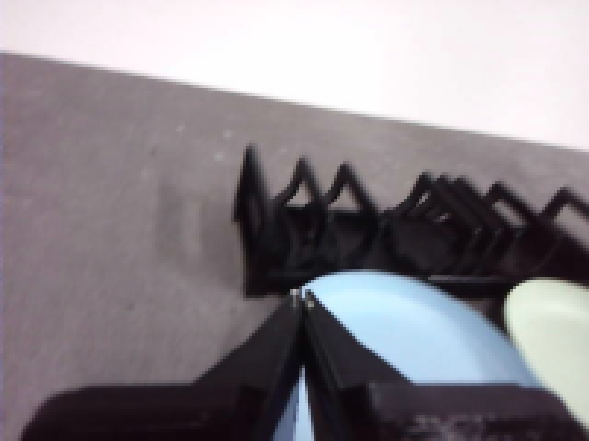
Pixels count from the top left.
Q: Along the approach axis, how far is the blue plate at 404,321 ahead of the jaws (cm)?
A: 19.1 cm
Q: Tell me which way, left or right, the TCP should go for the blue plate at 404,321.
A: right
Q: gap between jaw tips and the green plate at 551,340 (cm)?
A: 35.2 cm
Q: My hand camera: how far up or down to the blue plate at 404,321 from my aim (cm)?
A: down by 13.6 cm
